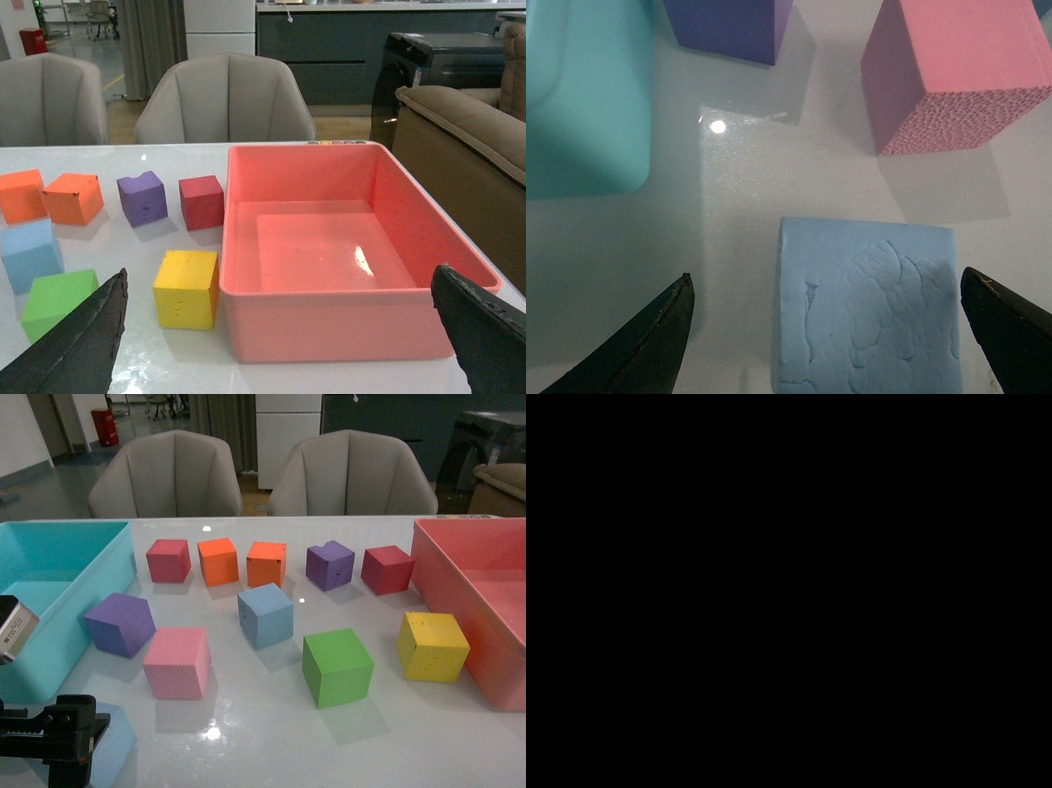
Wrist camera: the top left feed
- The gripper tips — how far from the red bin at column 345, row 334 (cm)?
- About 27.9 cm.
